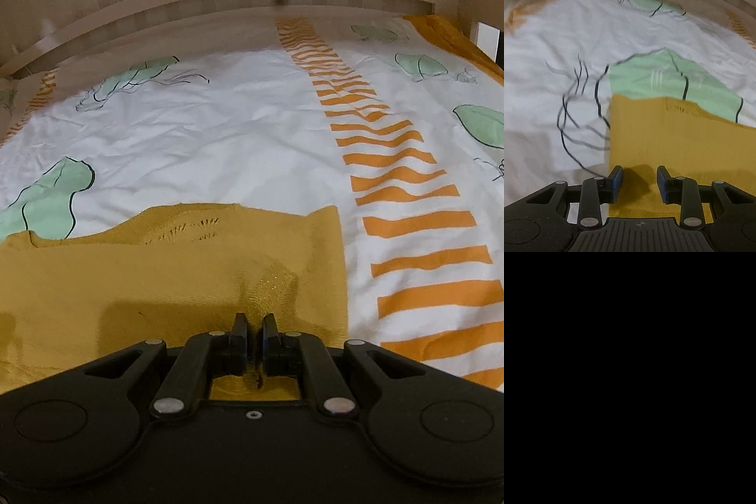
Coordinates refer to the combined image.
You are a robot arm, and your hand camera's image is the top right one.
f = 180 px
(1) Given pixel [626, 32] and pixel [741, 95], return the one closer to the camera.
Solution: Pixel [741, 95]
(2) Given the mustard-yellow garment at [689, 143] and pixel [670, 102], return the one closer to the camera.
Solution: The mustard-yellow garment at [689, 143]
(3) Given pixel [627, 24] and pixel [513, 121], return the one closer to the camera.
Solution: Pixel [513, 121]
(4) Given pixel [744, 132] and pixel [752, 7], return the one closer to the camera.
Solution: Pixel [744, 132]
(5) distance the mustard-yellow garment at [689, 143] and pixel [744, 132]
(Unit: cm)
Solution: 11.2 cm
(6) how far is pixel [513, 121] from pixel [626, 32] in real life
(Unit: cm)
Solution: 31.3 cm
